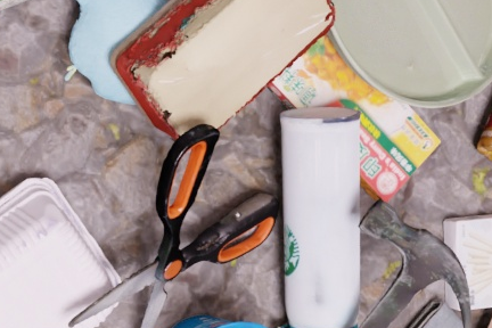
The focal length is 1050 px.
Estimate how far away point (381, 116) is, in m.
0.91
